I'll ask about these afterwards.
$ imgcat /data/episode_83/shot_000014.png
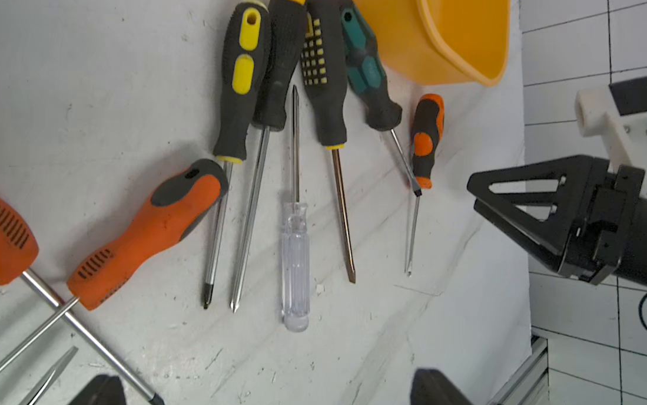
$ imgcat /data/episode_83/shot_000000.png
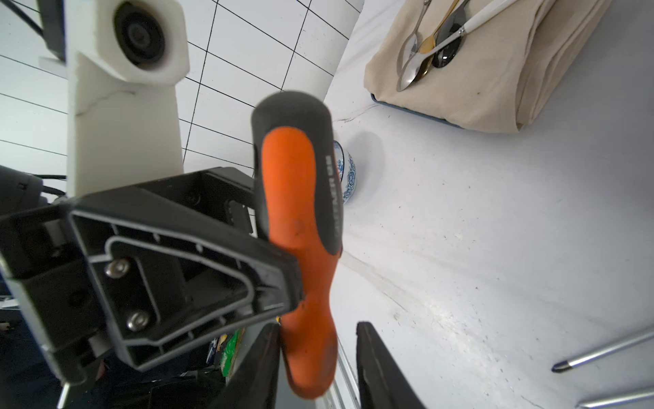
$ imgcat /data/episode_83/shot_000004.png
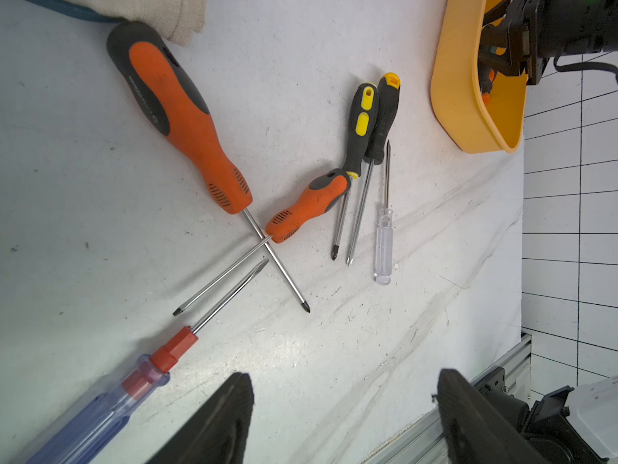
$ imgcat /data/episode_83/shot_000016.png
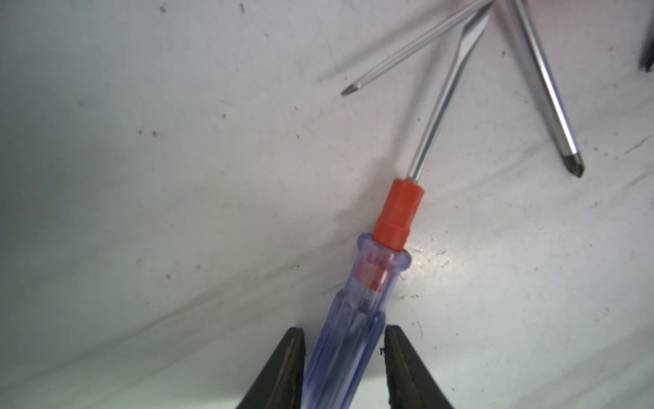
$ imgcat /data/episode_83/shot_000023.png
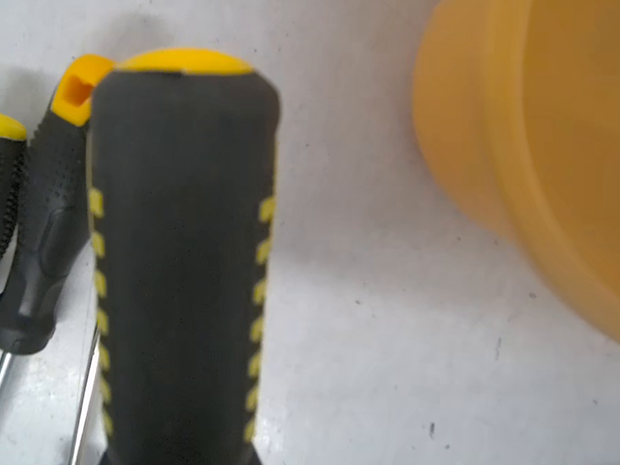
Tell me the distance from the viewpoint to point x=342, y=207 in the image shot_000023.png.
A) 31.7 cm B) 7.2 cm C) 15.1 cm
C) 15.1 cm

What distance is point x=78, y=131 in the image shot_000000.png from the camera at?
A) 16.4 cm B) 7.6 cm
B) 7.6 cm

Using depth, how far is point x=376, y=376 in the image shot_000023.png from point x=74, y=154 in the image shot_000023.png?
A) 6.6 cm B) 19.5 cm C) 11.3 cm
C) 11.3 cm

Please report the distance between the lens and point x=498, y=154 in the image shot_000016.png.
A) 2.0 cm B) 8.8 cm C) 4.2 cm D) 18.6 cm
B) 8.8 cm

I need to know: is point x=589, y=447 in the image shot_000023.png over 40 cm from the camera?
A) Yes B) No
B) No

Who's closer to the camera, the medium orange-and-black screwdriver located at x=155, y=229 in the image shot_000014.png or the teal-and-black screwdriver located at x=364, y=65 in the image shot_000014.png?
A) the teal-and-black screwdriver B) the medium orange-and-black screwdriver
B) the medium orange-and-black screwdriver

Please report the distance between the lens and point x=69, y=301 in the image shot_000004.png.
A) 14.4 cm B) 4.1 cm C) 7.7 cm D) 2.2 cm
A) 14.4 cm

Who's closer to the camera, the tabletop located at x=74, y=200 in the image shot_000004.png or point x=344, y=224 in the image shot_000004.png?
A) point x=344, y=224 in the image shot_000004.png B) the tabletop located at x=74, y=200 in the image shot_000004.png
B) the tabletop located at x=74, y=200 in the image shot_000004.png

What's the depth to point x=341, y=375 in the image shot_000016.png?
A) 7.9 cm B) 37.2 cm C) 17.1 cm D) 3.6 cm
A) 7.9 cm

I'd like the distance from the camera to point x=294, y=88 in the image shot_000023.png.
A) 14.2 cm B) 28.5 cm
A) 14.2 cm

